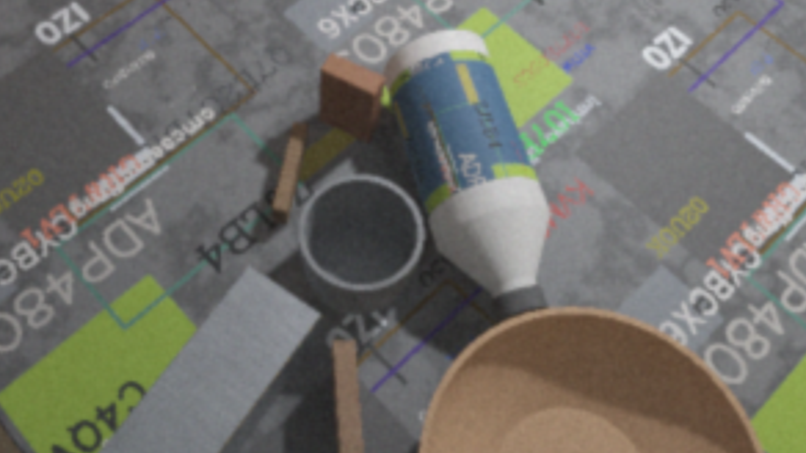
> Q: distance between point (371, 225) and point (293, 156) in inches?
2.6
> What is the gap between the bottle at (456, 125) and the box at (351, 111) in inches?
0.2
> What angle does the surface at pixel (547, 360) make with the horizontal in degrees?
41
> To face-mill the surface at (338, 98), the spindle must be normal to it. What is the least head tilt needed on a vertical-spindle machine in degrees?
90
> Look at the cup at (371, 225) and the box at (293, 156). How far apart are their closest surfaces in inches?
0.7
